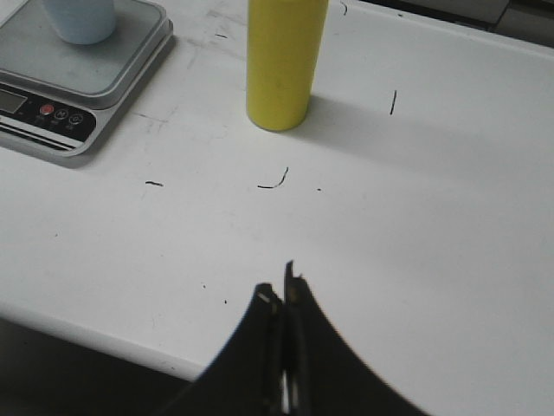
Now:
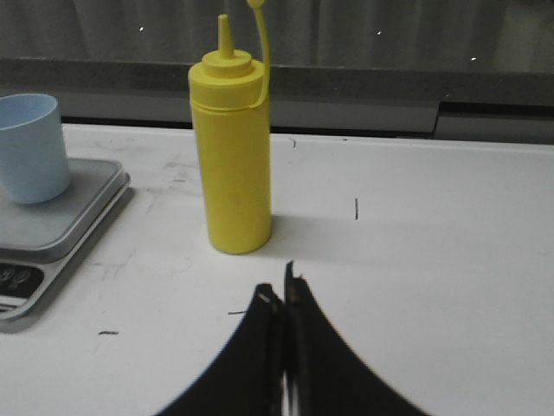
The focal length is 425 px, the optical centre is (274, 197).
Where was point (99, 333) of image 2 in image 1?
[146, 182]
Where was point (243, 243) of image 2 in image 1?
[279, 122]
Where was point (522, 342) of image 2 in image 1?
[504, 258]
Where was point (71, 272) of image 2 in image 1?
[118, 119]
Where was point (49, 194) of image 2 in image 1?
[97, 37]
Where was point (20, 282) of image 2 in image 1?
[75, 124]
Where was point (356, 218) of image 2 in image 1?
[390, 113]
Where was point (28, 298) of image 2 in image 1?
[83, 141]
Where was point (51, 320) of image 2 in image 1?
[103, 163]
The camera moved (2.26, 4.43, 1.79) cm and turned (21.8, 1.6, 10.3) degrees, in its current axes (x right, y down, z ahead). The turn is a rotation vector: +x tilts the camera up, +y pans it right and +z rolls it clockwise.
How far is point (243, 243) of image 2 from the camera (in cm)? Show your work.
In image 1: (279, 122)
Lens distortion: small
Without the rotation = (279, 122) rotated by (-21.8, -1.6, -10.3) degrees = (268, 286)
Shift in y = 286 - 243 = 43 px
Pixels from centre = 286 - 197 = 89 px
Depth = (focal length * move down - pixels from centre * move ahead) / shift = (425 * 4.43 - 89 * 1.79) / 43 = (1882.75 - 159.31) / 43 = 1723.44 / 43 = 40.1 cm
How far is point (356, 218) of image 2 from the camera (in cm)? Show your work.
In image 1: (390, 113)
Lens distortion: small
Without the rotation = (390, 113) rotated by (-21.8, -1.6, -10.3) degrees = (374, 258)
Shift in y = 258 - 218 = 40 px
Pixels from centre = 258 - 197 = 61 px
Depth = (focal length * move down - pixels from centre * move ahead) / shift = (425 * 4.43 - 61 * 1.79) / 40 = (1882.75 - 109.19) / 40 = 1773.56 / 40 = 44.3 cm
